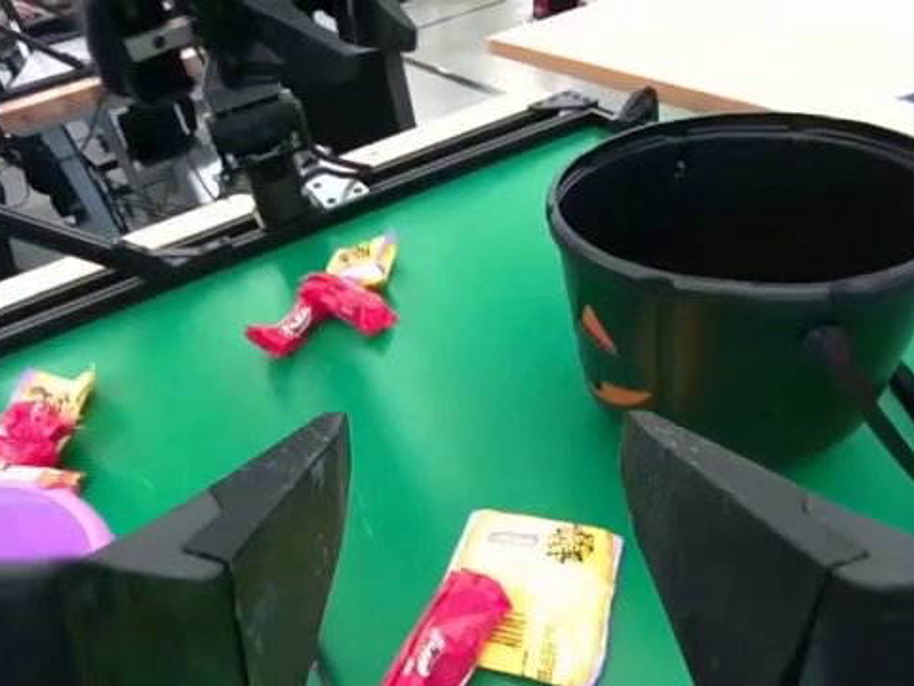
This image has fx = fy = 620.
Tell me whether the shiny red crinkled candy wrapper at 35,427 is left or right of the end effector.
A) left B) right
A) left
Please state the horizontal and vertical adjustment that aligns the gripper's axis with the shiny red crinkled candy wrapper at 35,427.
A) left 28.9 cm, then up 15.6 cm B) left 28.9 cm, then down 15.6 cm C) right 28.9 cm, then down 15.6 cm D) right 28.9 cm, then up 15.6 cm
B) left 28.9 cm, then down 15.6 cm
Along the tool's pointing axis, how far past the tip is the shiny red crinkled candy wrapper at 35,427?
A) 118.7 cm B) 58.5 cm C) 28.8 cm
C) 28.8 cm
